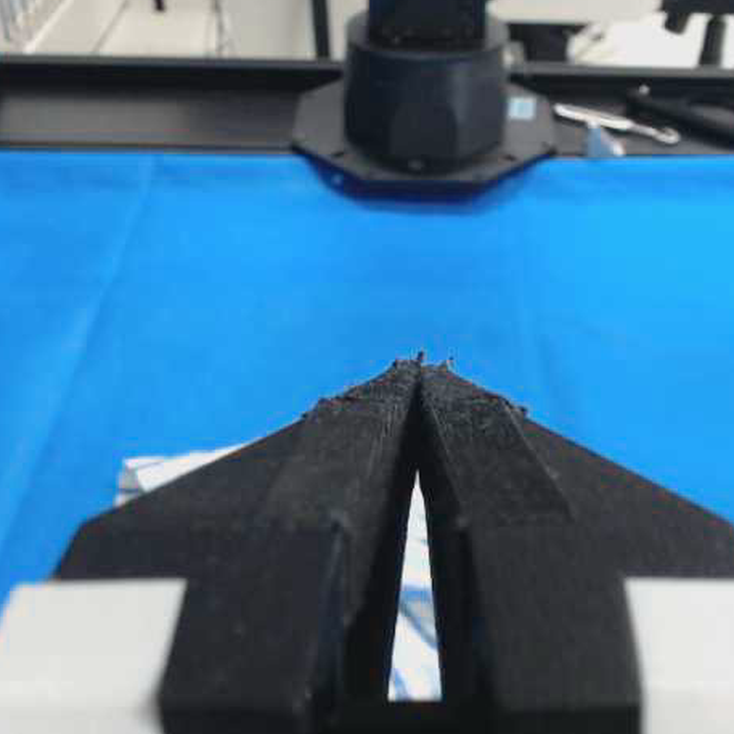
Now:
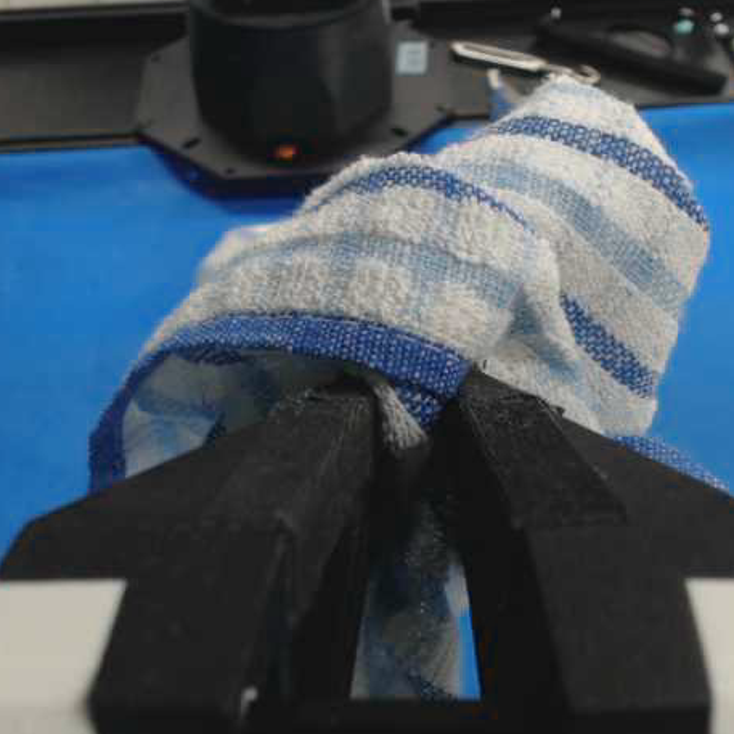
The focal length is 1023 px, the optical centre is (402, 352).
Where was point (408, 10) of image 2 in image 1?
[520, 76]
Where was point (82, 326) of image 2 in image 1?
[245, 276]
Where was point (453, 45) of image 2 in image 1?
[556, 107]
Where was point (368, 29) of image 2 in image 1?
[490, 71]
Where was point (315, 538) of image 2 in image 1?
on the gripper
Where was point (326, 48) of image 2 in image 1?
[457, 82]
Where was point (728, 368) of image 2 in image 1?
out of view
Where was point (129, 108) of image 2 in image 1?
[286, 130]
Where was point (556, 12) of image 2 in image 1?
[644, 88]
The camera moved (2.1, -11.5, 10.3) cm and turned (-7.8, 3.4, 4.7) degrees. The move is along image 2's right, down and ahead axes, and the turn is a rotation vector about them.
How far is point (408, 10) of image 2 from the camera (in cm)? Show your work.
Same point in image 1: (520, 76)
Lens distortion: small
Corrected for the turn = (520, 76) rotated by (7.8, -3.4, -4.7) degrees = (433, -85)
Parallax in y = -85 - 10 = -95 px
Pixels from centre = -85 - 352 = -437 px
Depth = (focal length · move down - pixels from centre · move ahead) / parallax = (1023 · (-11.5) - (-437) · 10.3) / (-95) = (-11764.5 - (-4501.1)) / (-95) = -7263.4 / (-95) = 76.5 cm
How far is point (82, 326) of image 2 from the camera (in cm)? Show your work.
Same point in image 1: (245, 276)
Lens distortion: small
Corrected for the turn = (245, 276) rotated by (7.8, -3.4, -4.7) degrees = (167, 148)
Parallax in y = 148 - 326 = -178 px
Pixels from centre = 148 - 352 = -204 px
Depth = (focal length · move down - pixels from centre · move ahead) / parallax = (1023 · (-11.5) - (-204) · 10.3) / (-178) = (-11764.5 - (-2101.2)) / (-178) = -9663.3 / (-178) = 54.3 cm
